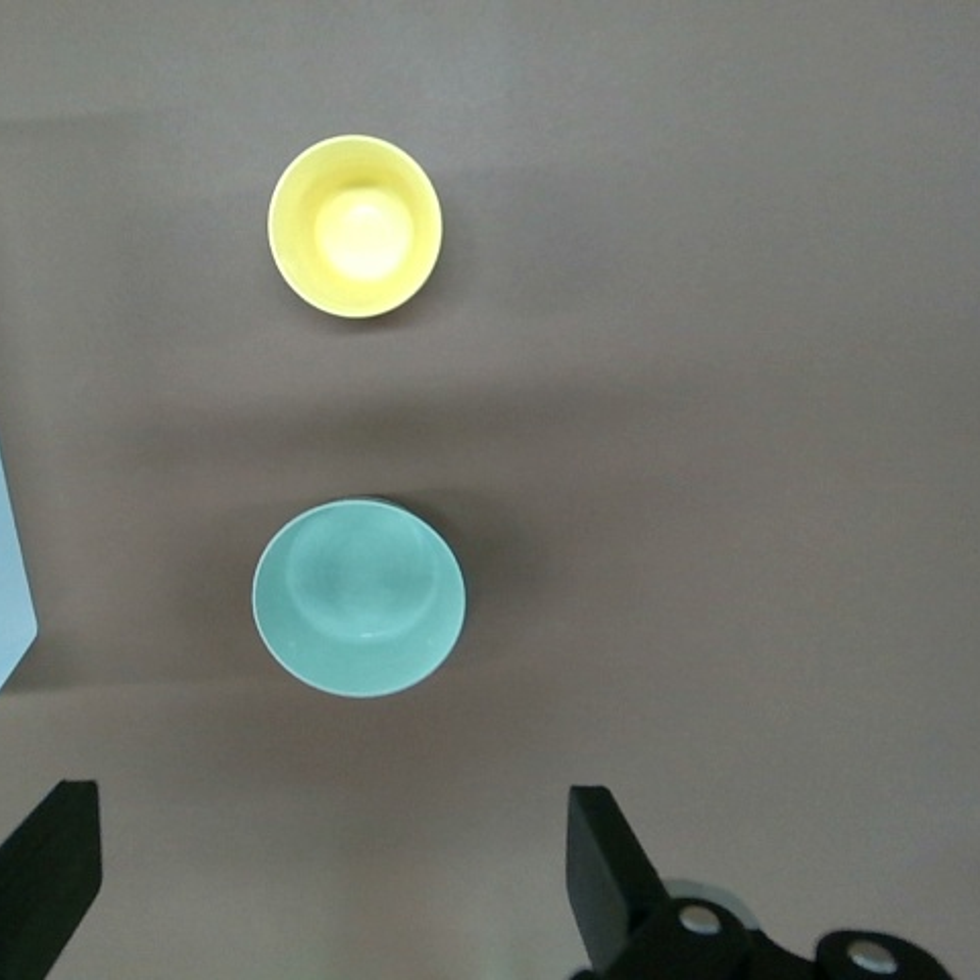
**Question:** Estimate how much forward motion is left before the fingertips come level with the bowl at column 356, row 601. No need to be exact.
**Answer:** 13 in

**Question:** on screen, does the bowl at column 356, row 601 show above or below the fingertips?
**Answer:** above

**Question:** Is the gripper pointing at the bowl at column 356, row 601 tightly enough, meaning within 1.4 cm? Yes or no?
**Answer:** no

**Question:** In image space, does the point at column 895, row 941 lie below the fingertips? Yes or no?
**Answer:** yes

